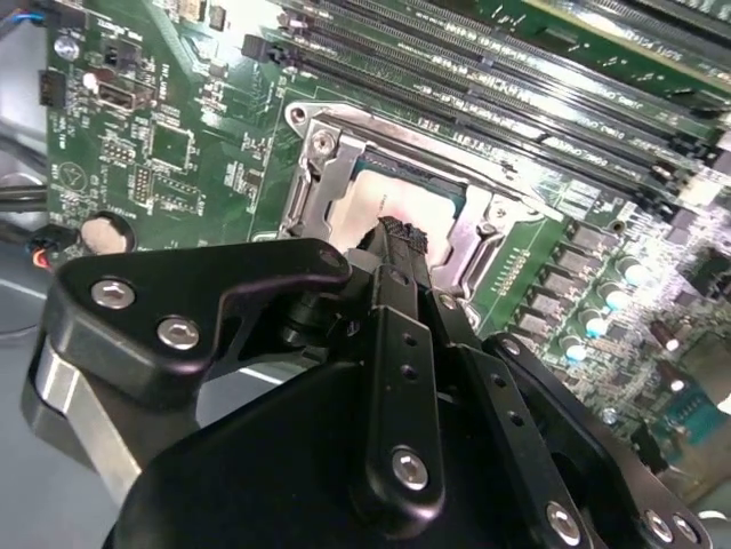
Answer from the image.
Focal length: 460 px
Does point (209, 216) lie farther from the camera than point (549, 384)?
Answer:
yes
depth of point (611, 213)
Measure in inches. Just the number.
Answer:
6.6
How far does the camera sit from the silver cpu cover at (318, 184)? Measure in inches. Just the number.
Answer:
6.6
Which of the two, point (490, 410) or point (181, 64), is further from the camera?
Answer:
point (181, 64)
